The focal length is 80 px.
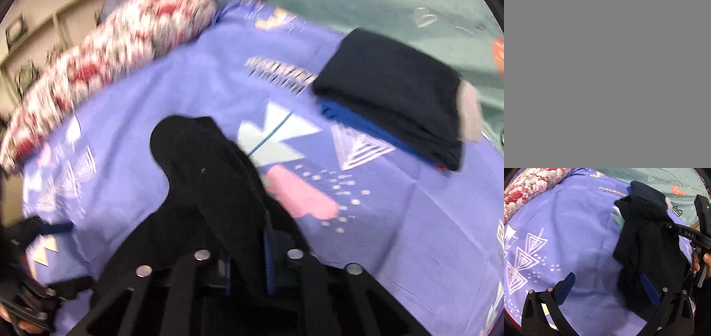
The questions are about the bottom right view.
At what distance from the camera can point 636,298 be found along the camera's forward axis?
11.3 cm

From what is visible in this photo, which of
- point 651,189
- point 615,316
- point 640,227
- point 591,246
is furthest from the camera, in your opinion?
point 651,189

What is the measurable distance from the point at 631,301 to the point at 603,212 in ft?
0.839

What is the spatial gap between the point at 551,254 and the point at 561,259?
2.8cm

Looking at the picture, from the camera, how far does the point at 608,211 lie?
9.65 inches

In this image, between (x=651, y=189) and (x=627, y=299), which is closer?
(x=627, y=299)

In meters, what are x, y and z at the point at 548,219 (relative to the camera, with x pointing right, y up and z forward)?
(-0.167, 0.087, 0.166)

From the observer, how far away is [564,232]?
165 millimetres

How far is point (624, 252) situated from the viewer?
5.78 inches

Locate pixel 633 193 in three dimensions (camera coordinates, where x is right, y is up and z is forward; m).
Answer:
(0.121, 0.260, 0.277)

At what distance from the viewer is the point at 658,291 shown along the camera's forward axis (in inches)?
2.47

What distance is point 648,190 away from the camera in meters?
0.276

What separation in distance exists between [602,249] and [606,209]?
0.512 feet

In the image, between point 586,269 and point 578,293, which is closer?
point 578,293

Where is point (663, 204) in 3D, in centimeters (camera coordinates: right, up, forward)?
(29.4, 23.6, 27.9)

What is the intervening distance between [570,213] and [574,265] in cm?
16.3

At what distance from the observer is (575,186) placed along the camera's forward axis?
26.9cm

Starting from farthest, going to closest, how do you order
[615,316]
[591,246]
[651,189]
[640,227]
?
[651,189], [591,246], [640,227], [615,316]

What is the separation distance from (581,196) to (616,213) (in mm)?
160

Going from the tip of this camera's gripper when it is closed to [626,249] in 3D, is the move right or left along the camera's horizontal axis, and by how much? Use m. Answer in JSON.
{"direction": "right", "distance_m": 0.036}

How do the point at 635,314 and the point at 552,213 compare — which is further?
the point at 552,213

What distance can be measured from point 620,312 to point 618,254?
0.114m

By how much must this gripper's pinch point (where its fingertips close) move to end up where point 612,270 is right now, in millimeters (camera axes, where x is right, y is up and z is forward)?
(11, -6, 20)

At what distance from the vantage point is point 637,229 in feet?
0.458

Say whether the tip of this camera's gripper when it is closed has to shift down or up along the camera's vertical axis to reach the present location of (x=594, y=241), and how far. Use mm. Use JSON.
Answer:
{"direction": "up", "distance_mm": 53}

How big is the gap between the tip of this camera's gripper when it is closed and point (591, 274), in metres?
0.031

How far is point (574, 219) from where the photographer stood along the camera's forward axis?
193 millimetres
